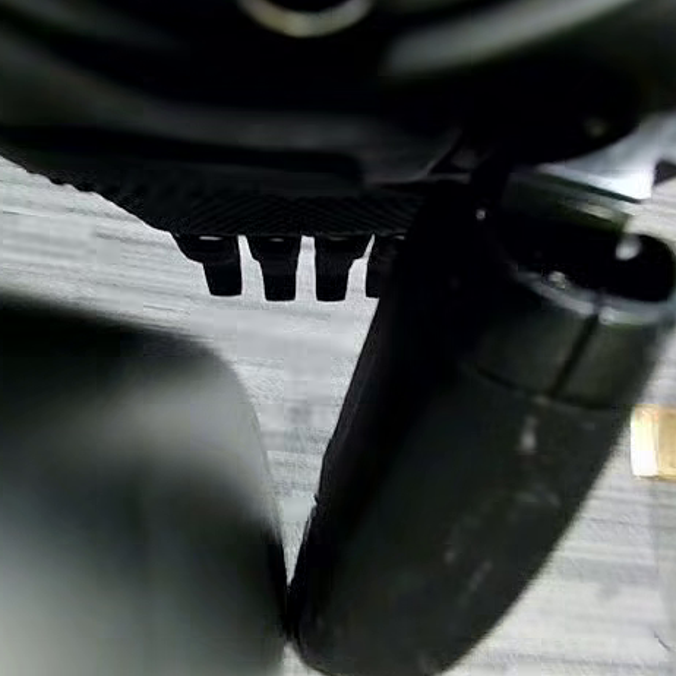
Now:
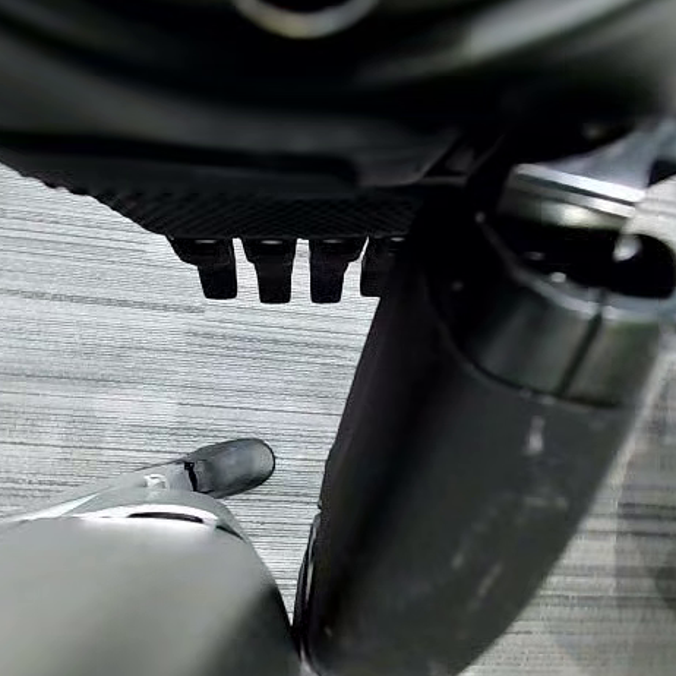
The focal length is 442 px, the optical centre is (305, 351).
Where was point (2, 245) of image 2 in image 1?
hidden
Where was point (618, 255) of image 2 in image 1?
on the gripper
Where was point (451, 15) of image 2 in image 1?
on the gripper
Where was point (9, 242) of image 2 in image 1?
hidden
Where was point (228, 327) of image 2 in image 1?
hidden
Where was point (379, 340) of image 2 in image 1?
on the gripper
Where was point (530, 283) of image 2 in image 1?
on the gripper
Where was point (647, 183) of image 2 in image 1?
on the gripper
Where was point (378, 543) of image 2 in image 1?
on the gripper
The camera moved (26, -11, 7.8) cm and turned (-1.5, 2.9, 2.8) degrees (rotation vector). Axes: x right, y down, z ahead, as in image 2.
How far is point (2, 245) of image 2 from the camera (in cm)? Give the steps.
Same point in image 1: hidden, so can't triangulate
Estimated depth ≈ 59.8 cm
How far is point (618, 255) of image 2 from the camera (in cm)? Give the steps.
Same point in image 1: it moves with the camera, so can't triangulate
Estimated depth ≈ 4.5 cm
